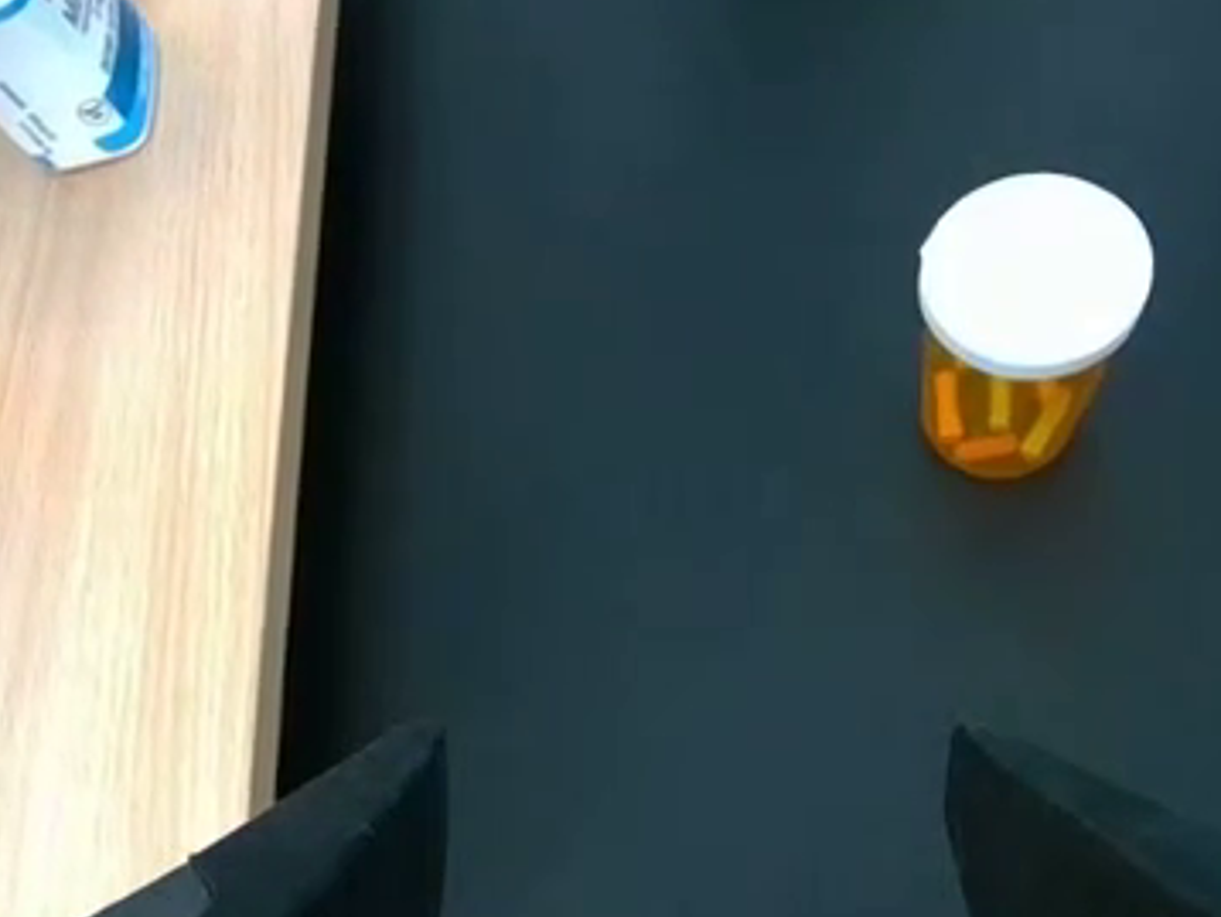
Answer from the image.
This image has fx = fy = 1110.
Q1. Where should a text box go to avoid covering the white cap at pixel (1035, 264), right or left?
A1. left

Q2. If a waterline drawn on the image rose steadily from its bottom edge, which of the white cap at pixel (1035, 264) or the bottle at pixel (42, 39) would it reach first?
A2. the white cap

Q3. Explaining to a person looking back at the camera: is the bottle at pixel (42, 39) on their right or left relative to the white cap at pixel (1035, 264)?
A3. right

